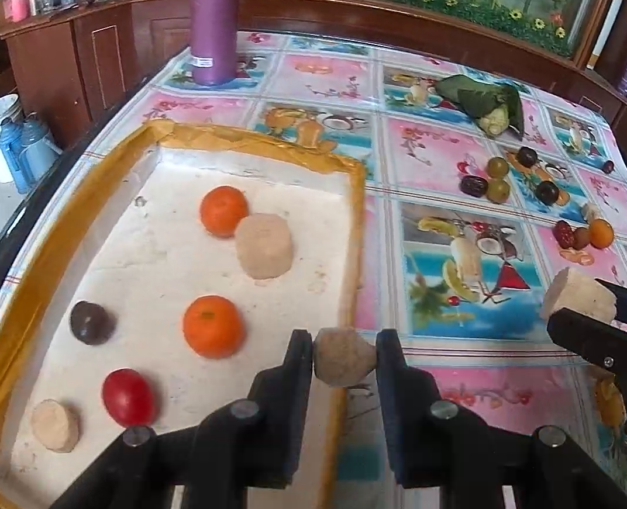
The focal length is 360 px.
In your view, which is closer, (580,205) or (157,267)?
(157,267)

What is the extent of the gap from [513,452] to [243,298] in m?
0.186

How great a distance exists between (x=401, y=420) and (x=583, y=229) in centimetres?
32.5

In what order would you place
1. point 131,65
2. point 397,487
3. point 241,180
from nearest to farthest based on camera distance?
point 397,487 < point 241,180 < point 131,65

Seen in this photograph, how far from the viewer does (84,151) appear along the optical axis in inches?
11.73

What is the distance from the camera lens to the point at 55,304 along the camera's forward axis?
18.8cm

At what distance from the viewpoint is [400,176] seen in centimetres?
32.3

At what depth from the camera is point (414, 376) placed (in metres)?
0.089

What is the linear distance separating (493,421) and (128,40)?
1.543 metres

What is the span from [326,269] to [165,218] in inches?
5.06

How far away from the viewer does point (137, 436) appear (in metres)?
0.065

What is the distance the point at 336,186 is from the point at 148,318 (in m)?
0.173

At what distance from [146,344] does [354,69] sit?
1.469 ft

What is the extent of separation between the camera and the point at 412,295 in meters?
0.240

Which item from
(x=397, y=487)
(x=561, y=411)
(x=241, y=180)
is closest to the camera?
(x=397, y=487)

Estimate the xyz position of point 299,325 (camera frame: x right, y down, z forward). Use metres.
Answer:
(-0.009, 0.043, 0.216)

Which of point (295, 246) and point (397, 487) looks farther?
point (295, 246)

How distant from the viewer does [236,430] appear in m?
0.069

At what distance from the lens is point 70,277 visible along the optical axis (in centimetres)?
20.2

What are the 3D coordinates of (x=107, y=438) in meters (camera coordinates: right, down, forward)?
(-0.115, 0.101, 0.155)

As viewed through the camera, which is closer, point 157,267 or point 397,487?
point 397,487

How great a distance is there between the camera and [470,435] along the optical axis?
0.063m

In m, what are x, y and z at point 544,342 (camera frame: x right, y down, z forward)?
(0.170, 0.067, 0.222)
